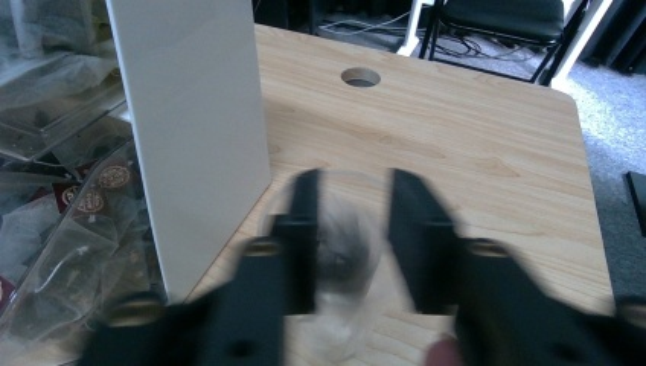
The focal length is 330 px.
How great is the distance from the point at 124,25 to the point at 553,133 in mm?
391

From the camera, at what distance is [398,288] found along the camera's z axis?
0.223 meters

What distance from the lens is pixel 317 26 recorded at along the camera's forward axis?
196.0 centimetres

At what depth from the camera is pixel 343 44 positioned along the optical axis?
0.482m

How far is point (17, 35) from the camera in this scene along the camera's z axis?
0.324ft

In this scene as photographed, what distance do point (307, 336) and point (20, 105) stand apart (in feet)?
0.567

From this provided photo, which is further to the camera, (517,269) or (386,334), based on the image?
(386,334)

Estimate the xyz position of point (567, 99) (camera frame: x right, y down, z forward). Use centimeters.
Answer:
(29.4, -9.9, 39.4)

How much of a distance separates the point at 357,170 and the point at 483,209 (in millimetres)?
111

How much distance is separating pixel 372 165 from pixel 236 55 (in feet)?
0.534

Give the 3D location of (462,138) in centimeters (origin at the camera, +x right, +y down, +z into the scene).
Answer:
(14.3, -4.6, 33.8)

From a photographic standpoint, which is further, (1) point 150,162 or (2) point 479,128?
(2) point 479,128

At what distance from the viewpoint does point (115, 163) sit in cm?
14.3

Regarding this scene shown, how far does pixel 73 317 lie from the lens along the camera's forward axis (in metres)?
0.150

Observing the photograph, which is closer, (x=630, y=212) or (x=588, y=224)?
(x=588, y=224)

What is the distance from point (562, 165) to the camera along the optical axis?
0.314 m

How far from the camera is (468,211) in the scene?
0.272 metres
